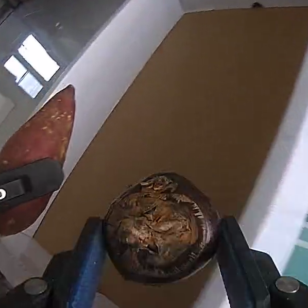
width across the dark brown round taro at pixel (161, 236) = 1.6 inches.
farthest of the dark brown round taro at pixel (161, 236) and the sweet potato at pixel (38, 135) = The sweet potato.
